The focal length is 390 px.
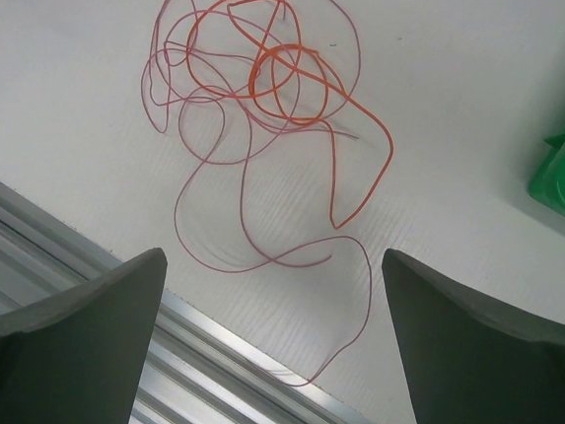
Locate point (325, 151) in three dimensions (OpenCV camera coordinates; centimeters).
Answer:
(3.4, -4.8, 30.2)

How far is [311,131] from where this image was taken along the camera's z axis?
303mm

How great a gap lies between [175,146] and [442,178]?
21.1 centimetres

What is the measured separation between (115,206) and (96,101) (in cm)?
9.1

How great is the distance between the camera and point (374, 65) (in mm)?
303

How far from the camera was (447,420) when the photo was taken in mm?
95

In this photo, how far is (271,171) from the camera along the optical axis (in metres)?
0.304

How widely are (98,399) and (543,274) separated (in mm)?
309

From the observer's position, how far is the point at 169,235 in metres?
0.310

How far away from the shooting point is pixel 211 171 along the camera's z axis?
30.9 cm

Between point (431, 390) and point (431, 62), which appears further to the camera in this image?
point (431, 62)

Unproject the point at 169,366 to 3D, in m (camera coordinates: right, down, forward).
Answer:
(-0.091, 0.124, 0.306)

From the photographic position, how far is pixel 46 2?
32.7 cm

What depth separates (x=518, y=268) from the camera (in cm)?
28.8

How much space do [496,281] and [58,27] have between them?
41.1cm

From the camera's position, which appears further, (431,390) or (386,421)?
(386,421)

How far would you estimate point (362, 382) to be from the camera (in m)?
0.295

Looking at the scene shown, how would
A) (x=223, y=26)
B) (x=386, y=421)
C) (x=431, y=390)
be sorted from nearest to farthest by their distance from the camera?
(x=431, y=390), (x=386, y=421), (x=223, y=26)

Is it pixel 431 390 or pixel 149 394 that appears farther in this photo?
pixel 149 394

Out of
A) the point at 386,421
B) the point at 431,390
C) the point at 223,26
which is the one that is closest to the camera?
the point at 431,390

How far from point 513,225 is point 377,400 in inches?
6.62

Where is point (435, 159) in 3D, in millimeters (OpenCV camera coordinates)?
(117, -40, 295)

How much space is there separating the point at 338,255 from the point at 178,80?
19.2 cm
